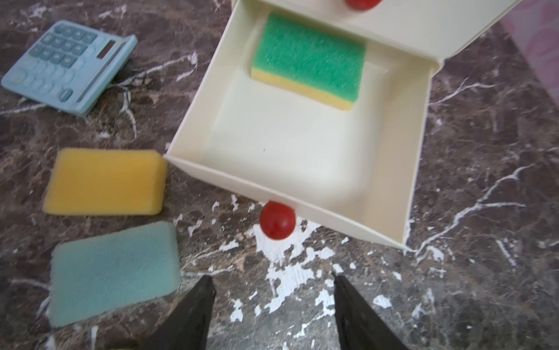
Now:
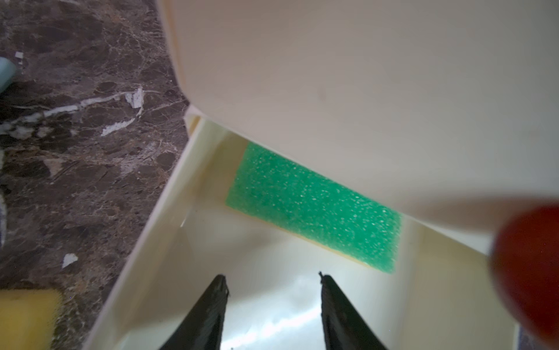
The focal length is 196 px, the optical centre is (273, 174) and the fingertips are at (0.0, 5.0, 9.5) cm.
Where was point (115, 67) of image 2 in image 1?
[179, 42]
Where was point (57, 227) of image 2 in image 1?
[160, 129]
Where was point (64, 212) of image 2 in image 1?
[162, 121]
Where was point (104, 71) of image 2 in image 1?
[173, 46]
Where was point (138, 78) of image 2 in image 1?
[193, 47]
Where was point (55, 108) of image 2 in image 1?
[151, 68]
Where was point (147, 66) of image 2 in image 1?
[196, 40]
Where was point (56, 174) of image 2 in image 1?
[156, 102]
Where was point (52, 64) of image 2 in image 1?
[147, 46]
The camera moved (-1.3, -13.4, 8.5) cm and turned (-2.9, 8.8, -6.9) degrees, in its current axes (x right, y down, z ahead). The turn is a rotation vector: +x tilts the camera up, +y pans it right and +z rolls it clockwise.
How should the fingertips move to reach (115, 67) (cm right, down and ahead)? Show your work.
Same point in image 1: (179, 42)
Lens distortion: small, but non-square pixels can throw off triangulation
Estimated depth ≈ 19.6 cm
Right of the camera ≈ -15.8 cm
Down from the camera ≈ -10.1 cm
Offset = (right, down, depth) − fingertips = (-15.8, -10.1, 19.6) − (0.0, 5.0, 9.5) = (-15.8, -15.1, 10.1) cm
Between the fingers? no
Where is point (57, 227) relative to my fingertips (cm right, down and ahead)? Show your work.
Same point in image 1: (160, 129)
Lens distortion: small
With the camera's turn undone = (160, 129) rotated by (2.9, -8.8, 6.9) degrees = (121, 96)
Parallax in y = 96 − 227 = -131 px
Pixels from centre = 96 − 174 = -78 px
Depth = (focal length × move down − pixels from centre × move ahead) / parallax = (196 × (-13.4) − (-78) × 8.5) / (-131) = (-2626.4 − (-663)) / (-131) = -1963.4 / (-131) = 15.0 cm
Right of the camera ≈ -16.5 cm
Down from the camera ≈ 3.8 cm
Offset = (right, down, depth) − fingertips = (-16.5, 3.8, 15.0) − (0.0, 5.0, 9.5) = (-16.5, -1.2, 5.5) cm
Between the fingers? no
